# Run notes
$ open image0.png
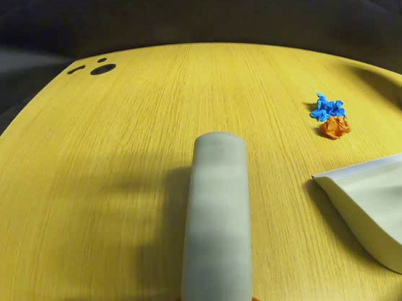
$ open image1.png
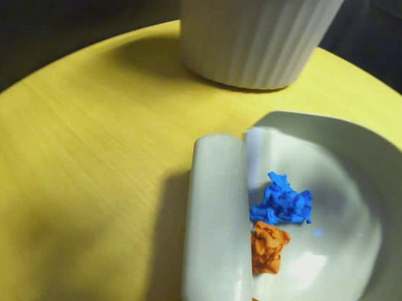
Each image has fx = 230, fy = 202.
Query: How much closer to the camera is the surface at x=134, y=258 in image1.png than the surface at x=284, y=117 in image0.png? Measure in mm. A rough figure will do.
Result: 120 mm
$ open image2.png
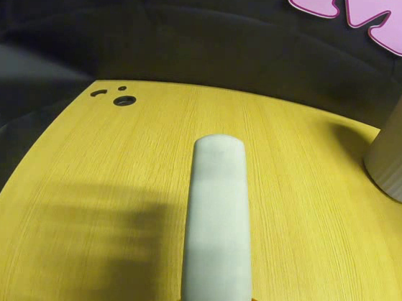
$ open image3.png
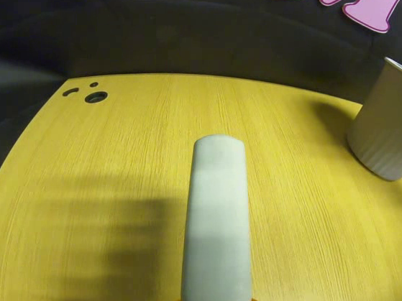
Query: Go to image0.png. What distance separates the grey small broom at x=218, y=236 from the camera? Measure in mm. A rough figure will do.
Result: 111 mm
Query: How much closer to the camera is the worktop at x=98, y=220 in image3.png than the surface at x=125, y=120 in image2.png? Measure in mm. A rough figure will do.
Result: 184 mm
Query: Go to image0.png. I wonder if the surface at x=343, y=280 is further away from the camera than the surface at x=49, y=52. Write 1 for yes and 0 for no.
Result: 0
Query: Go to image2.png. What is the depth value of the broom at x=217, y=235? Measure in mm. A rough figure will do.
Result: 107 mm
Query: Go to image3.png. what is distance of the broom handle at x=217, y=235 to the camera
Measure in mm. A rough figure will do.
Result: 109 mm
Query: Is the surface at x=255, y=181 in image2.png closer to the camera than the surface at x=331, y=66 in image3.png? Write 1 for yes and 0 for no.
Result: 1
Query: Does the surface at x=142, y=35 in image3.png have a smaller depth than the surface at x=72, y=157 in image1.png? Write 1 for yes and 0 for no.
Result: 0
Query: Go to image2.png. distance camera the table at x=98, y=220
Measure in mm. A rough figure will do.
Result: 271 mm
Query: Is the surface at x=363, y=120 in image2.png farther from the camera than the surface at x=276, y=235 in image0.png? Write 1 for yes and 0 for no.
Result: 1
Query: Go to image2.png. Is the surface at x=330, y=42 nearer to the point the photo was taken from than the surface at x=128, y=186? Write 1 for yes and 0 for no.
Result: 0
